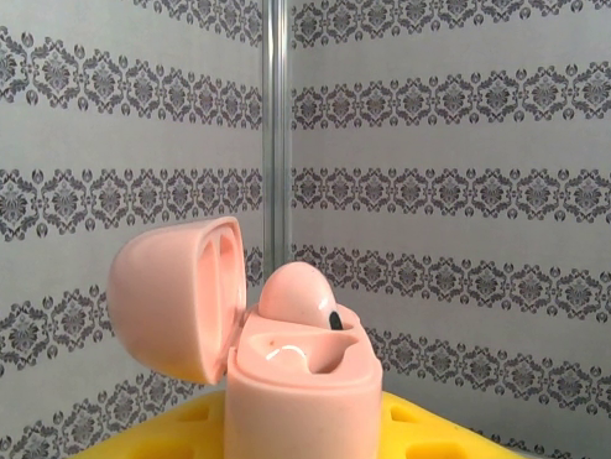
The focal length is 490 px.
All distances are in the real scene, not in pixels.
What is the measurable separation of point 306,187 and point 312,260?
0.128m

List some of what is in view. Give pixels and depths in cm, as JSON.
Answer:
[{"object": "pink charging case", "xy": [302, 420], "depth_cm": 5.8}]

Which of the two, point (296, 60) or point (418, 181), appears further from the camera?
point (296, 60)

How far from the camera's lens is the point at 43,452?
0.512 meters

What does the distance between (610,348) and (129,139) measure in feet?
2.245

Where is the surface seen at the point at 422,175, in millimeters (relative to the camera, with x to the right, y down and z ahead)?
(178, -83, 750)

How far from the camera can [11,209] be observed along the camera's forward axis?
0.474 metres

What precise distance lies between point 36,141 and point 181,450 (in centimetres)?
51.0

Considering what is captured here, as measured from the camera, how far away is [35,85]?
1.608 feet

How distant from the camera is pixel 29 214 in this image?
49.0 cm

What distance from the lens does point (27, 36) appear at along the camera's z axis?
1.576 feet

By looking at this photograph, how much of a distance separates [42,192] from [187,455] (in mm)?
506

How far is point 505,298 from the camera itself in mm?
710

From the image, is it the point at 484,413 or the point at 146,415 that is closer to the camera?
the point at 146,415

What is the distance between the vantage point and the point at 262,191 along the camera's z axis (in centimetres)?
86.0

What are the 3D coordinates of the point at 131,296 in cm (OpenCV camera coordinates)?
(-2.6, 1.0, 7.3)

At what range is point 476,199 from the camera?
2.344 feet

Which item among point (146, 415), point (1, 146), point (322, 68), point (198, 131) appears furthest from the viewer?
point (322, 68)
